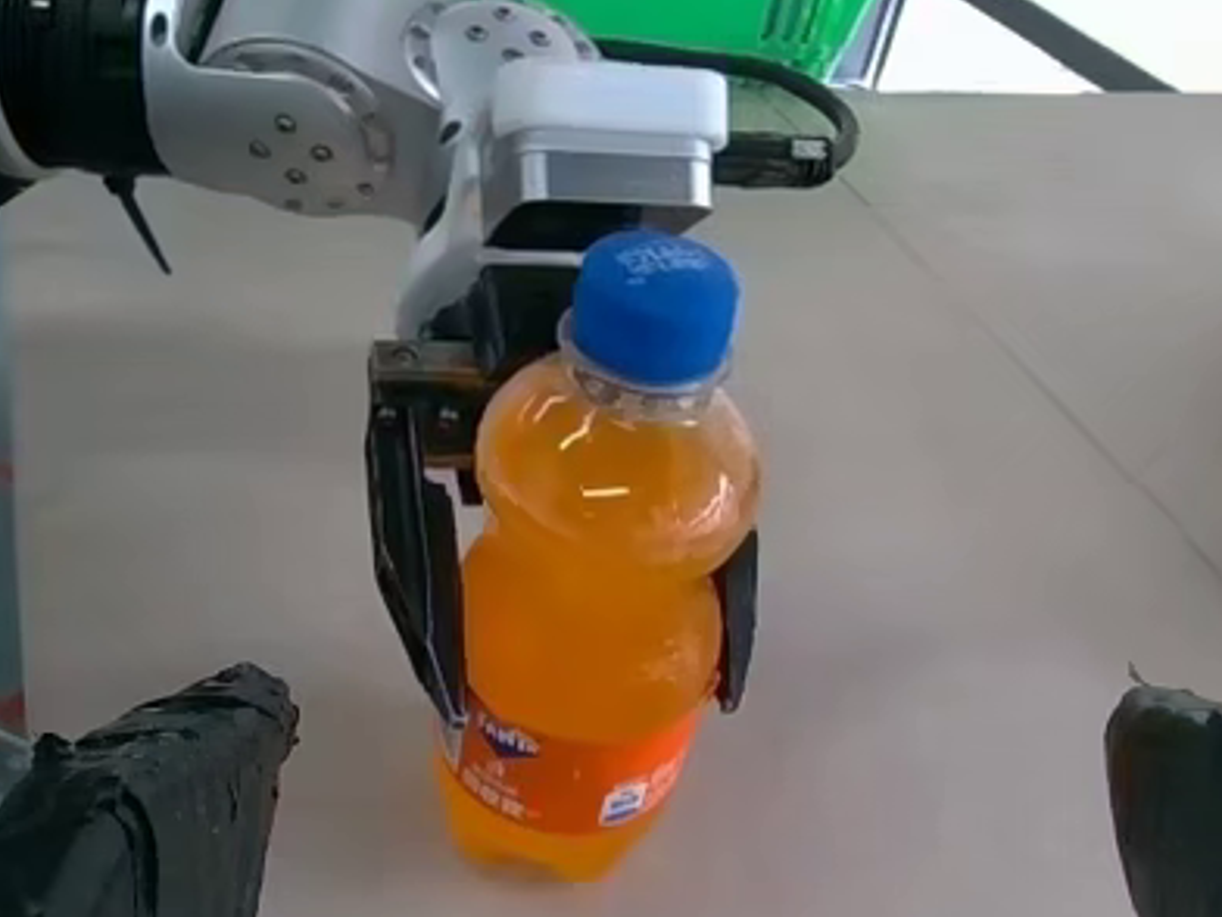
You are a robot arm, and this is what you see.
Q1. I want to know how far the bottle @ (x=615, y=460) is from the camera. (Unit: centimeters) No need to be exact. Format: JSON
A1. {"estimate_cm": 22}

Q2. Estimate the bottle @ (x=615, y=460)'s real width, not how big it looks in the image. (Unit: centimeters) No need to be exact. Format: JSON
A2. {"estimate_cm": 4}

